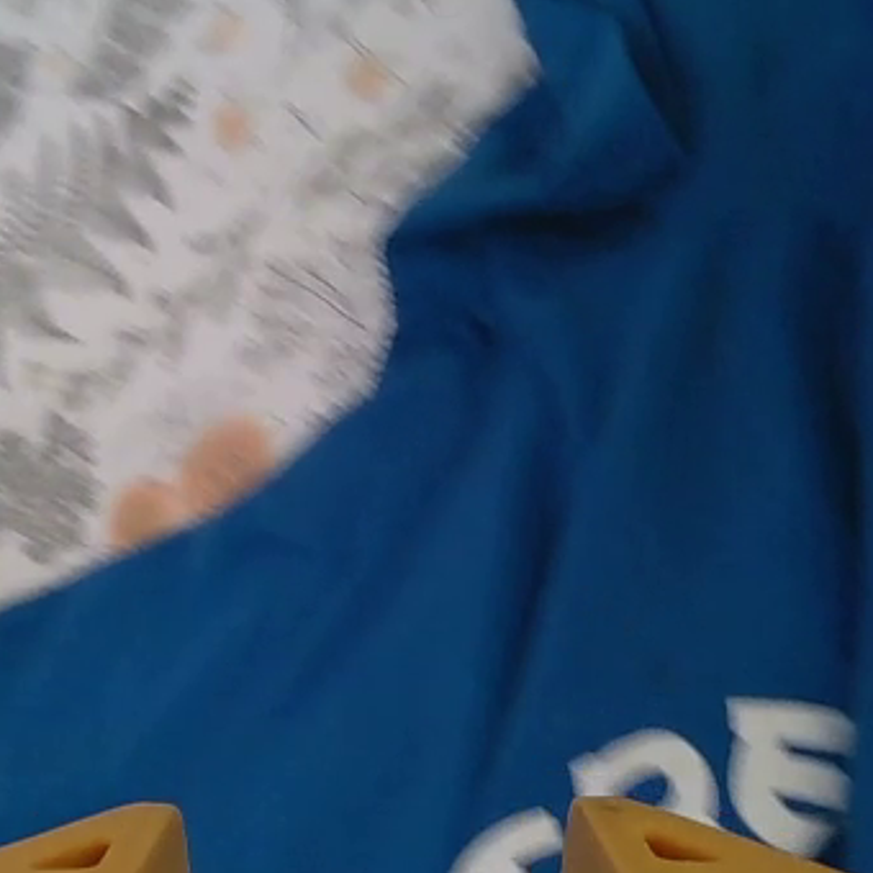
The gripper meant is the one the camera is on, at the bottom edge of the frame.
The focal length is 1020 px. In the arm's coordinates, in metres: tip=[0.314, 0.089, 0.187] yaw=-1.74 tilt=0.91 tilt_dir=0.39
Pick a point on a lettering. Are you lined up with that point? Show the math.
Lettering: at (774, 776)
Going straight down, the gripper lands at: (746, 806)
Gap right in the picture ≈ 0.005 m
Gap up in the picture ≈ 0.005 m
Picture right, in the arm's axes = (cos(yaw), sin(yaw)) = (cos(-1.74), sin(-1.74)) = (-0.168, -0.986)
Picture up, in the arm's axes = (-sin(yaw), cos(yaw)) = (0.986, -0.168)
Move = gap right × picture right + gap up × picture up = 0.005 × (-0.168, -0.986) + 0.005 × (0.986, -0.168) = (0.004, -0.006) m
Target = tip + move = (0.314, 0.089) + (0.004, -0.006) = (0.318, 0.083) m
Length of the move = √(0.004² + (-0.006)²) = 0.007 m
Lined up (within 0.02 m)? 0.007 < 0.02, so yes
